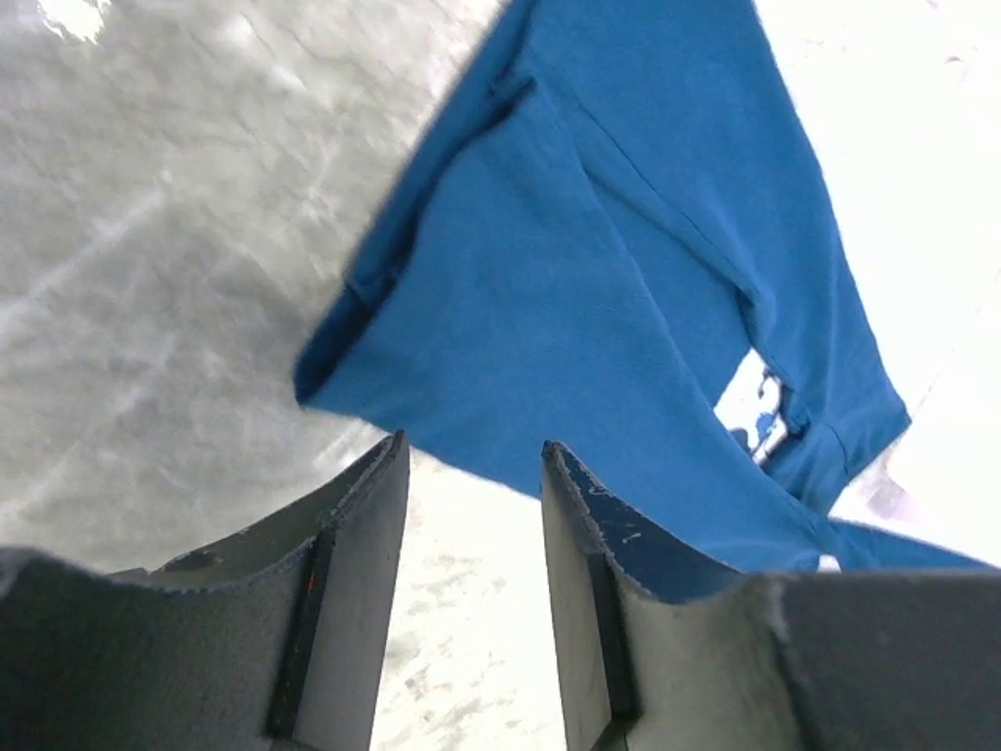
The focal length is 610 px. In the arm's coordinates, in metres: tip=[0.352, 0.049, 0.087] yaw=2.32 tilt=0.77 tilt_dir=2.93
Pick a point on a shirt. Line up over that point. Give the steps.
Shirt: pixel (626, 266)
Going straight down, the gripper lands at: (355, 360)
Gap right in the image ≈ 0.123 m
Gap up in the image ≈ 0.010 m
Image right, in the arm's axes = (cos(yaw), sin(yaw)) = (cos(2.32), sin(2.32)) = (-0.681, 0.732)
Image up, in the arm's axes = (-sin(yaw), cos(yaw)) = (-0.732, -0.681)
Move = gap right × image right + gap up × image up = 0.123 × (-0.681, 0.732) + 0.010 × (-0.732, -0.681) = (-0.091, 0.083) m
Goal = tip + move = (0.352, 0.049) + (-0.091, 0.083) = (0.261, 0.132) m
Length of the move = √((-0.091)² + 0.083²) = 0.123 m
Lined up to begin with (within 0.02 m)? 0.123 ≥ 0.02, so no
